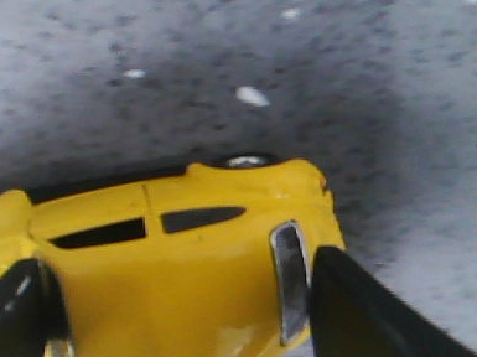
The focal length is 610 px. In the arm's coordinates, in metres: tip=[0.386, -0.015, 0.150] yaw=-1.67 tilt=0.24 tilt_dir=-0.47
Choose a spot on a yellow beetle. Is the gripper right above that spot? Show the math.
Yellow beetle: pixel (180, 272)
Spot straight below the gripper: (187, 301)
Error right in the image: about -0.002 m
Error up in the image: about 0.008 m
Image right, in the arm's axes = (cos(yaw), sin(yaw)) = (cos(-1.67), sin(-1.67)) = (-0.099, -0.995)
Image up, in the arm's axes = (-sin(yaw), cos(yaw)) = (0.995, -0.099)
Move = error right * image right + error up * image up = -0.002 * (-0.099, -0.995) + 0.008 * (0.995, -0.099) = (0.008, 0.001) m
Target = tip + move = (0.386, -0.015) + (0.008, 0.001) = (0.394, -0.014) m
Length of the move = sqrt(0.008^2 + 0.001^2) = 0.008 m
Lined up (within 0.02 m)? 0.008 < 0.02, so yes
